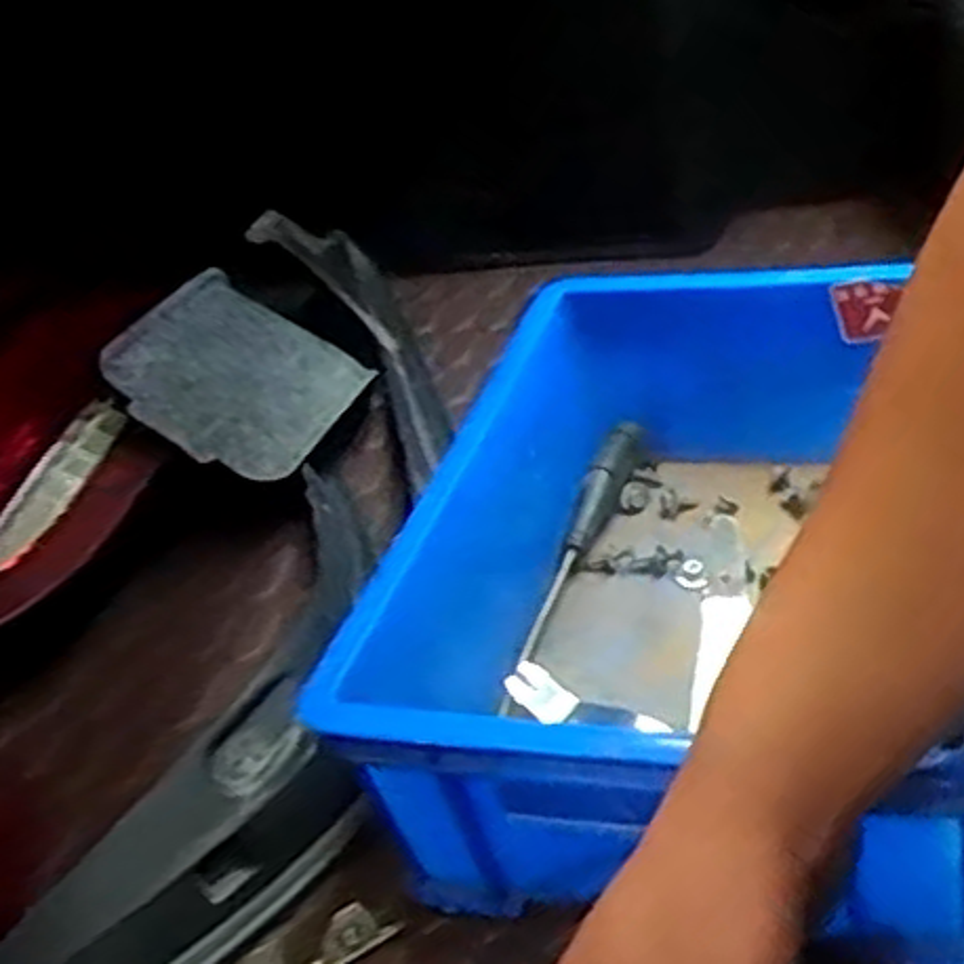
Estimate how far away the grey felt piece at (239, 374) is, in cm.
76.8
